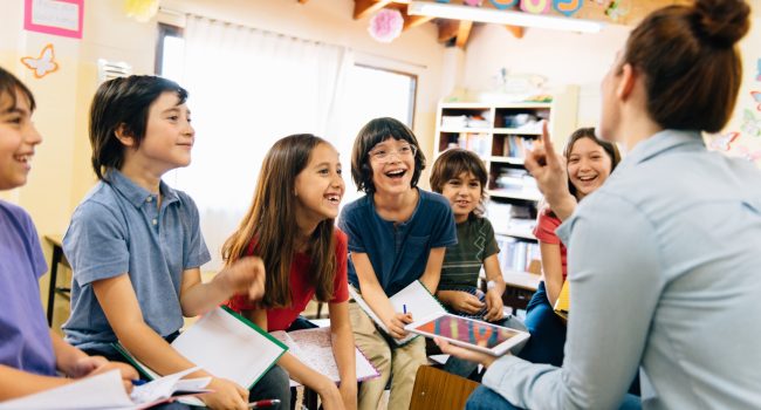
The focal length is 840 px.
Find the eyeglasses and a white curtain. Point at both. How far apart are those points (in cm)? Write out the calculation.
Eyeglasses: pixel (389, 154), depth ~ 220.8 cm
White curtain: pixel (249, 113), depth ~ 394.3 cm
Difference across the image ~ 70.0 cm
Depth difference = 394.3 - 220.8 = 173.5 cm
Distance = sqrt(difference across the image**2 + depth difference**2) = sqrt(70.0**2 + 173.5**2) = 187.1 cm
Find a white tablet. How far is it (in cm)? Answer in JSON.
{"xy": [468, 333], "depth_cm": 158.9}
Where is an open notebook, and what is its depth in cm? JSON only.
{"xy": [224, 348], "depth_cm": 166.5}
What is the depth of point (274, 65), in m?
4.028
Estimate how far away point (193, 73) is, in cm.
370.2
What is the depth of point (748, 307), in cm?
118.7
